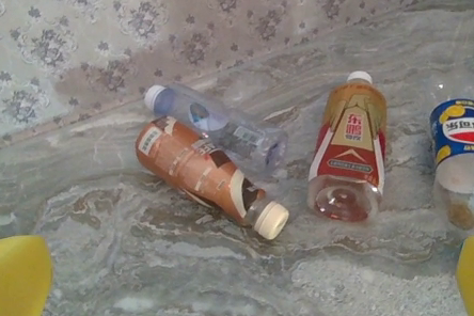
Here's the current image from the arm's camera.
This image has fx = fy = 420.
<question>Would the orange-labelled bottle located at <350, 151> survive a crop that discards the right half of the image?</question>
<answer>no</answer>
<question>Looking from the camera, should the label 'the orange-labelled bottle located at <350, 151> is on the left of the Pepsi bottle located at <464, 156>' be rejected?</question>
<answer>no</answer>
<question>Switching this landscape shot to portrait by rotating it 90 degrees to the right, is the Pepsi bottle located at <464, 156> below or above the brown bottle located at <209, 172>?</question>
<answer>below</answer>
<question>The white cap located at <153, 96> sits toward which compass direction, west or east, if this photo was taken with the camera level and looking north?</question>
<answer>west</answer>
